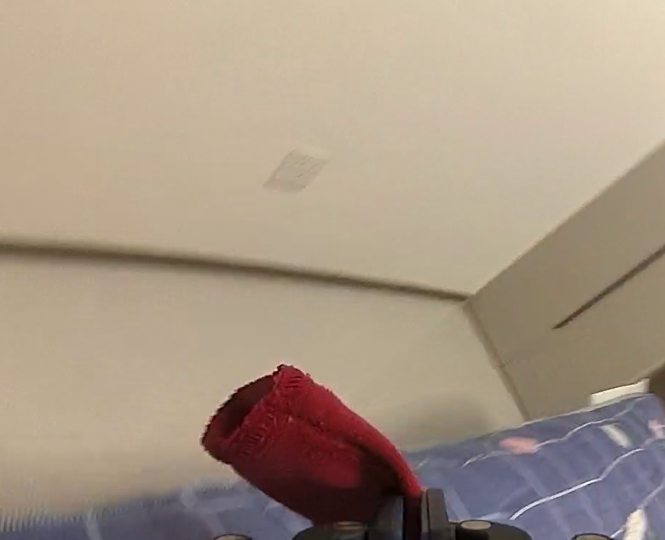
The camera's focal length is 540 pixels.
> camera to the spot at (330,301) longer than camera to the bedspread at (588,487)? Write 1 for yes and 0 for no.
1
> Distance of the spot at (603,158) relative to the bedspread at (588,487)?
115.9cm or so.
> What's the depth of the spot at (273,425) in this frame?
It's roughly 12.8cm from the lens.
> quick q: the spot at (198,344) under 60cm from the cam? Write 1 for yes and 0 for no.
0
